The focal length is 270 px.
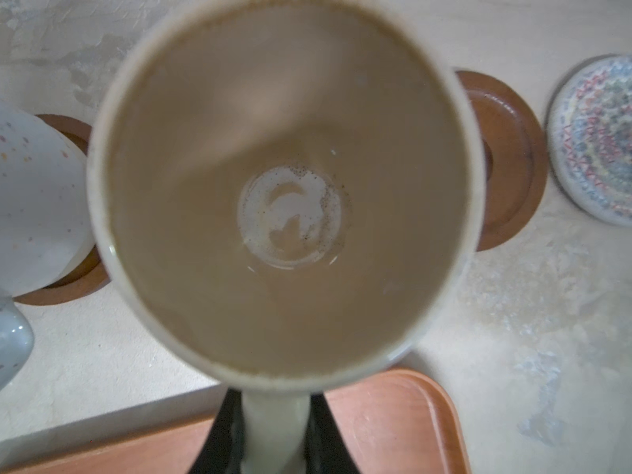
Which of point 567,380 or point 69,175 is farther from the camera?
point 567,380

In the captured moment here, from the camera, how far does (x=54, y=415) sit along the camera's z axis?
0.146m

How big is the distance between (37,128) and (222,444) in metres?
0.141

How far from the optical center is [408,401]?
0.601 ft

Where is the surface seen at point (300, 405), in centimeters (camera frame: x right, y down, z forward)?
(-0.5, 4.0, 6.8)

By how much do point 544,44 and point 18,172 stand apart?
0.312 metres

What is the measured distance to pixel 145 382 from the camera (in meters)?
0.156

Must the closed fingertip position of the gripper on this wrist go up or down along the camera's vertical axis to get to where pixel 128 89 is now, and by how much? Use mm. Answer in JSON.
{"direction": "up", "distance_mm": 78}

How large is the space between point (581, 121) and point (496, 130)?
0.202ft

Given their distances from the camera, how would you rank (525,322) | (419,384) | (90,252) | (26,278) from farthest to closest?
1. (525,322)
2. (419,384)
3. (90,252)
4. (26,278)

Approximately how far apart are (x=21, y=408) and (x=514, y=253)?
33.4 cm

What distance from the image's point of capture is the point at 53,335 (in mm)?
146

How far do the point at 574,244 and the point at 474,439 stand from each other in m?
0.139

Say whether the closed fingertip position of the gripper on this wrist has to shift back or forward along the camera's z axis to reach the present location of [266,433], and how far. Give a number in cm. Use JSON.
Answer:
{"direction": "back", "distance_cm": 2.7}

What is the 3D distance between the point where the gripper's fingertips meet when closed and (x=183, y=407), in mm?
109

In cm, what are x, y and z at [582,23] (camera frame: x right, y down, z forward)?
(18.4, -14.0, 21.3)

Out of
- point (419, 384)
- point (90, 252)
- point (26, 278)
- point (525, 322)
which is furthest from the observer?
point (525, 322)

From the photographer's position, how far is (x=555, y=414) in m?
0.205

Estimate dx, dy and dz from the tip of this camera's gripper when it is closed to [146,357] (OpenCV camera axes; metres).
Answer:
(-0.093, 0.024, 0.062)

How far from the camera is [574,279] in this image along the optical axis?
8.23 inches

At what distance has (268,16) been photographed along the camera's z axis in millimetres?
58

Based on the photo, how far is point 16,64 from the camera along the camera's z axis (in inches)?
5.63

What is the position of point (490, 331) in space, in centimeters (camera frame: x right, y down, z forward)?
(11.3, 5.9, 19.8)

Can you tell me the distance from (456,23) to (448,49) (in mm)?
18

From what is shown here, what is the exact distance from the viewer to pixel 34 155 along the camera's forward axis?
0.293 ft

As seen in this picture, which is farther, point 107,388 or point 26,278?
point 107,388

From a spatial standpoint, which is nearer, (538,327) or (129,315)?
(129,315)
